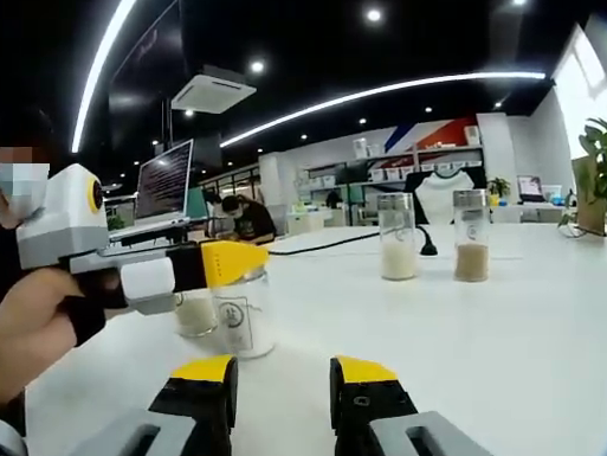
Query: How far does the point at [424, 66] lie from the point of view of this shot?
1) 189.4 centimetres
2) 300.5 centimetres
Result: 2)
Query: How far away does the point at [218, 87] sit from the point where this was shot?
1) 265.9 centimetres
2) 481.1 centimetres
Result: 1)
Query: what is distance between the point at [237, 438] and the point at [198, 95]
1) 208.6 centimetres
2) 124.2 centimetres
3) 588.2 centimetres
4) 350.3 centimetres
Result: 4)
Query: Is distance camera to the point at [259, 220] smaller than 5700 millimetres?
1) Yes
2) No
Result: 1)
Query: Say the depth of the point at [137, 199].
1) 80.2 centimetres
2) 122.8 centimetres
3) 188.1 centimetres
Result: 1)
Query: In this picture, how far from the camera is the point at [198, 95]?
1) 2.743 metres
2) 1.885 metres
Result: 1)
